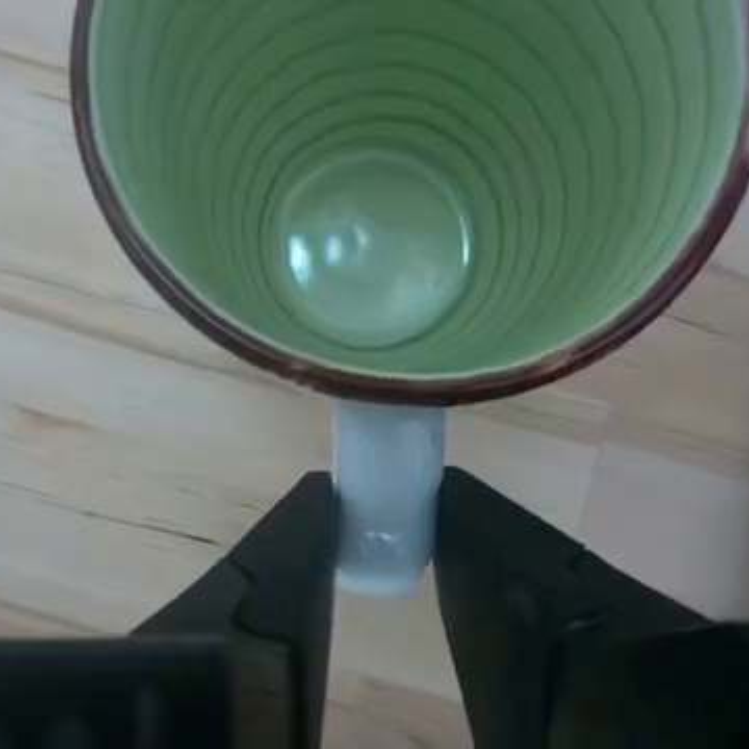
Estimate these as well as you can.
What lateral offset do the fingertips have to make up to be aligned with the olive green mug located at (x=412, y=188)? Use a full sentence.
For the fingers to line up with the olive green mug located at (x=412, y=188), the hand should shift 1.2 centimetres to the right.
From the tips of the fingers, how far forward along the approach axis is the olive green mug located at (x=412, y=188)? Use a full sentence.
In the gripper's forward direction, the gap from the tips to the olive green mug located at (x=412, y=188) measures 6.0 centimetres.
